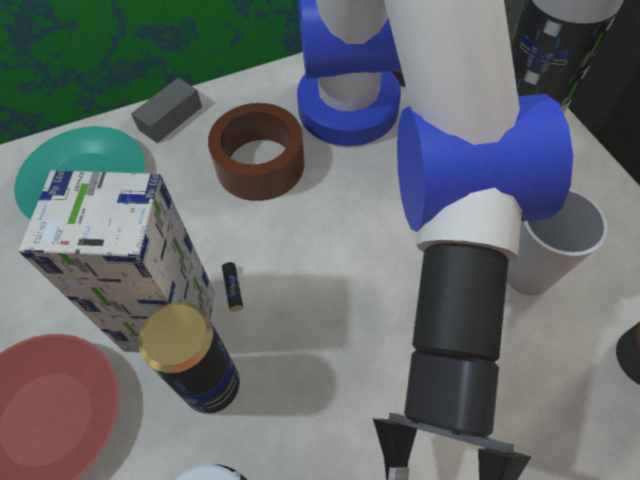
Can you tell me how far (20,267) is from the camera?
21.99 inches

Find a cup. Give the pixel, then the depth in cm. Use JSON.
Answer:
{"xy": [558, 233], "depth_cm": 50.8}

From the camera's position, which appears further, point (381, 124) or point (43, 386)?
point (381, 124)

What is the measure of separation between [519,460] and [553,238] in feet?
0.84

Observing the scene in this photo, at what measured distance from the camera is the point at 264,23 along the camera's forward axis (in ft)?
2.99

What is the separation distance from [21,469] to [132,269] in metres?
0.24

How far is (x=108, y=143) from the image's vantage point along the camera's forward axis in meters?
0.63

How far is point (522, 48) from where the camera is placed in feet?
1.83

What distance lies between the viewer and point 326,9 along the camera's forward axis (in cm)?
48.7

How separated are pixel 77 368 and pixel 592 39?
0.59 metres

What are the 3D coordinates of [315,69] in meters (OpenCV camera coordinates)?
(-0.005, -0.176, 0.544)

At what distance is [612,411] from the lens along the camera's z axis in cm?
46.9

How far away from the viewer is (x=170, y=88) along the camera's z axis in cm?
64.8

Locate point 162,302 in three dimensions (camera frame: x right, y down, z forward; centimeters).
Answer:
(-11.9, 4.7, 39.7)

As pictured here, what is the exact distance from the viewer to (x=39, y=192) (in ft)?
1.96

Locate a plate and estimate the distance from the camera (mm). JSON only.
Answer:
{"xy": [54, 407], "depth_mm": 479}

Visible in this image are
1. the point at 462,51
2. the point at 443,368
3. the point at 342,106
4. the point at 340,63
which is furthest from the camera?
the point at 342,106

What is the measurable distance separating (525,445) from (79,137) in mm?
583

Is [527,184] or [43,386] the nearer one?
[527,184]
